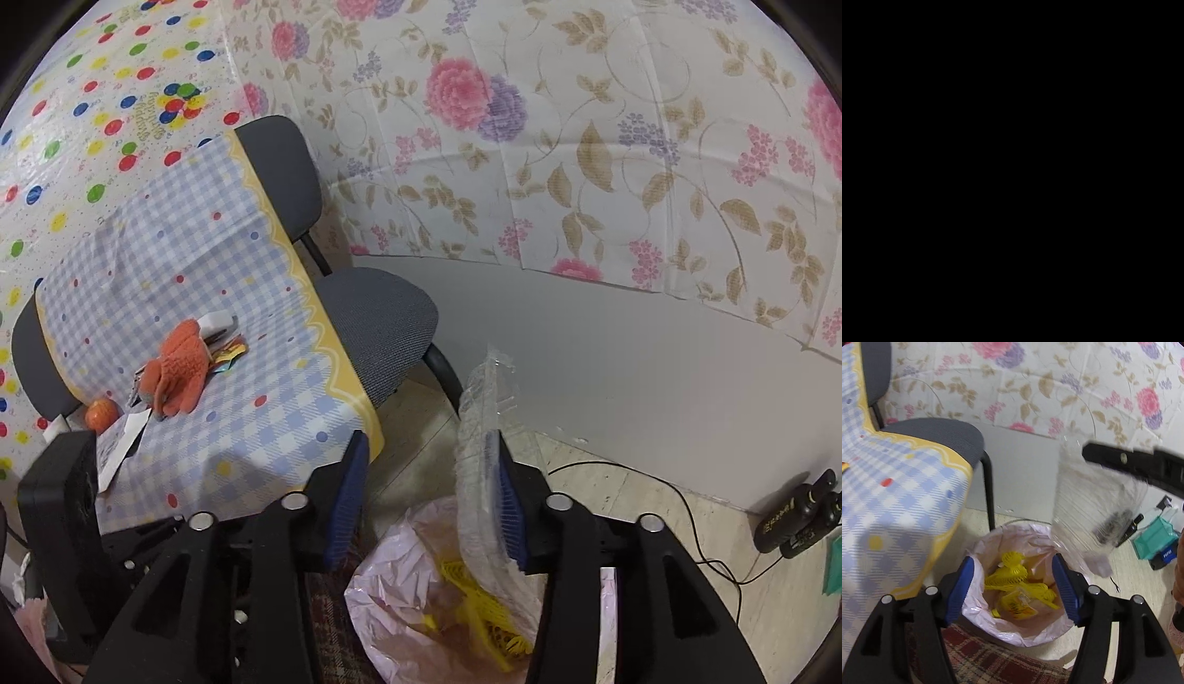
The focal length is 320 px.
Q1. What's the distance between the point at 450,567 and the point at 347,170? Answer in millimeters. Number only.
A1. 700

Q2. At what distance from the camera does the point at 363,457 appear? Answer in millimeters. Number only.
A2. 108

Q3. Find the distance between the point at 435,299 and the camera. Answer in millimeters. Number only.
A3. 653

